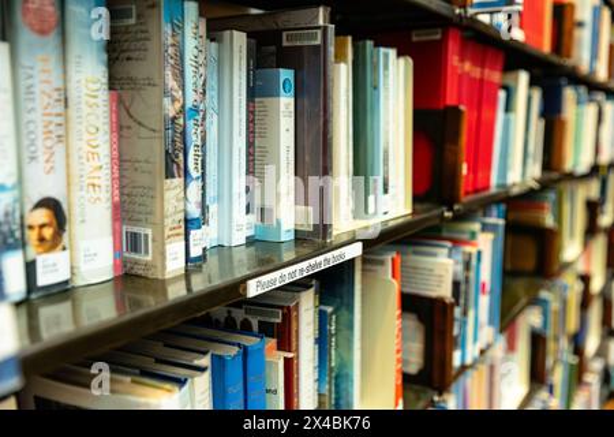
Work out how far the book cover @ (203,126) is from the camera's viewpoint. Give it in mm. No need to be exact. 953 mm
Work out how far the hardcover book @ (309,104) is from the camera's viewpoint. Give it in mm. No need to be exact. 1050 mm
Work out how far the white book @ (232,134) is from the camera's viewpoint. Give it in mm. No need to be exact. 1021 mm
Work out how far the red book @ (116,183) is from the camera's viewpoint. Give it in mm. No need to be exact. 880 mm
